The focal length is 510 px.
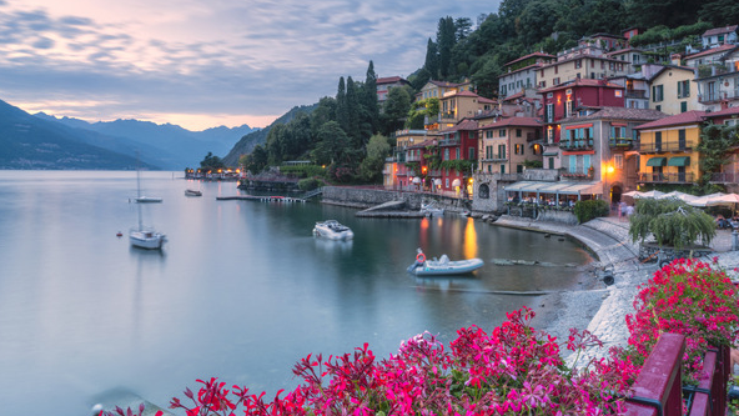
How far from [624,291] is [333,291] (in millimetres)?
14704

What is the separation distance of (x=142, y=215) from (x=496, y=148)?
166 feet

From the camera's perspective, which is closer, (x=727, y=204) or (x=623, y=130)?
(x=727, y=204)

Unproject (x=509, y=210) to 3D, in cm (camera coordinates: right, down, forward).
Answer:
(1415, 25, 5218)

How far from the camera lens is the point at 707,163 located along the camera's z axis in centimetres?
3667

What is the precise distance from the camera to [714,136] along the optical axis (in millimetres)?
36745

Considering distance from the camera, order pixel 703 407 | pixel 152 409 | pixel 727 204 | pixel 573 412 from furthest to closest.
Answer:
pixel 727 204, pixel 152 409, pixel 703 407, pixel 573 412

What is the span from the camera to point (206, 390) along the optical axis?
2173 mm

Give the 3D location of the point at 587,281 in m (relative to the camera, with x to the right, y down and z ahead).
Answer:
(10.69, 3.62, 25.54)

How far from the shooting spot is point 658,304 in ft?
16.3

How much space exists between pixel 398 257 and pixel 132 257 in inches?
857

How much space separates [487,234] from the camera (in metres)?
44.7

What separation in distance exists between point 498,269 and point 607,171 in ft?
71.5

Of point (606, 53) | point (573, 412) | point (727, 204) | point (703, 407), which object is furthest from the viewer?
point (606, 53)

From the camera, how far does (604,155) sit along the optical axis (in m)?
45.8

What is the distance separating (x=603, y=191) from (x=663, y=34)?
32.5 m

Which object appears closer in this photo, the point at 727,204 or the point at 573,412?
the point at 573,412

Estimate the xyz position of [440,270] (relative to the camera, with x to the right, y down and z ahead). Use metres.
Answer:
(3.94, 3.49, 28.82)

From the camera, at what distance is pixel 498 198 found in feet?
180

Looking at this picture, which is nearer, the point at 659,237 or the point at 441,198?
the point at 659,237

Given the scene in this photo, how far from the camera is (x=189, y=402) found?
16.4 meters

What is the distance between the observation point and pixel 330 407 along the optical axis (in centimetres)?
211

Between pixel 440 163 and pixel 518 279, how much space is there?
41705mm
